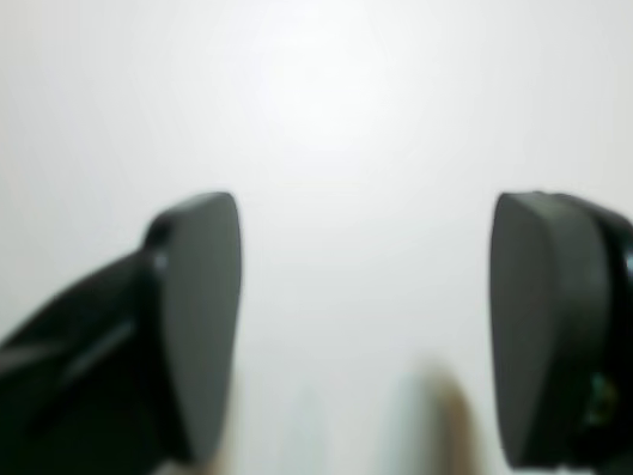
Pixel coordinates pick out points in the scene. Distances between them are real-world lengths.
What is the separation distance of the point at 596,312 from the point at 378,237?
9.4cm

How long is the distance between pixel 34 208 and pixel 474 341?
0.113 metres

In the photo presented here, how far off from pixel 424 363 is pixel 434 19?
0.097 m

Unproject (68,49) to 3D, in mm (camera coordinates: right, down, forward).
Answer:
(-63, -48, 177)

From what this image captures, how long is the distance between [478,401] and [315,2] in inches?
4.61

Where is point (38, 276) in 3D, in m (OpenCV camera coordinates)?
(-0.065, 0.010, 0.159)

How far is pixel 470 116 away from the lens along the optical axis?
0.178 meters

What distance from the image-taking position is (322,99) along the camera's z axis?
180 millimetres

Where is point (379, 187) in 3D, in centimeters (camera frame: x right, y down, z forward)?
(1.7, -1.3, 17.3)

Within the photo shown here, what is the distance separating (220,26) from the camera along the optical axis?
18.3 centimetres

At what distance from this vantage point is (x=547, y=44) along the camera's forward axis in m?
0.183

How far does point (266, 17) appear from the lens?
0.606ft

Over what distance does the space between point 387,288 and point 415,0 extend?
0.084 m

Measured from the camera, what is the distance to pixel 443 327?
0.527ft

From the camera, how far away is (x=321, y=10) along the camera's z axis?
186mm

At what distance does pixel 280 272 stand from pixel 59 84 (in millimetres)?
74

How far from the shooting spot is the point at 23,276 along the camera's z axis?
0.523 ft

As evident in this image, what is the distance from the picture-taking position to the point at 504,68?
0.181 m
